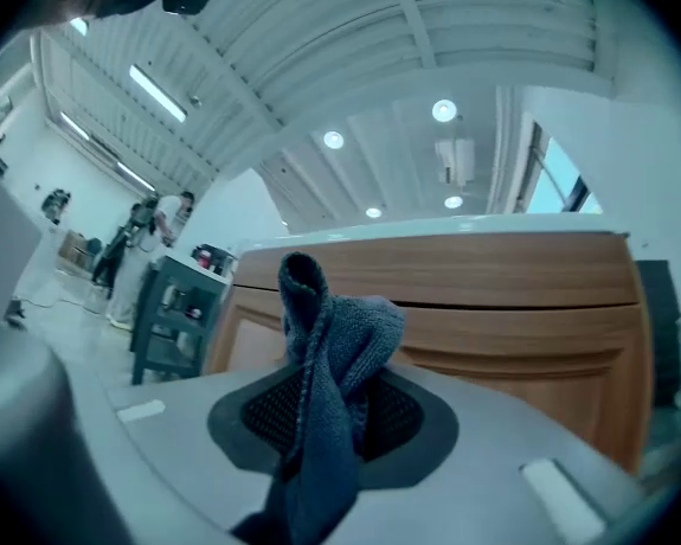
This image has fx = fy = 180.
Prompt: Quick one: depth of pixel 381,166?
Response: Close to 223.9 in.

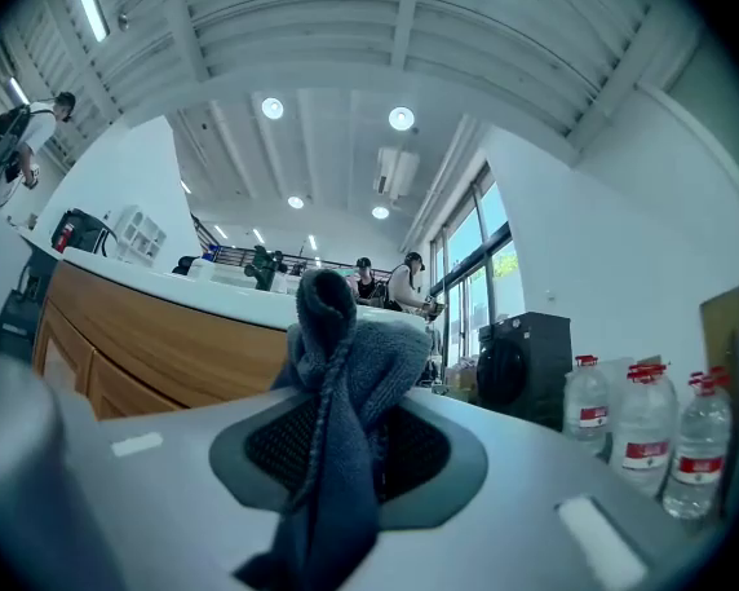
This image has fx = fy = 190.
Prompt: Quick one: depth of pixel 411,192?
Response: Close to 220.7 in.

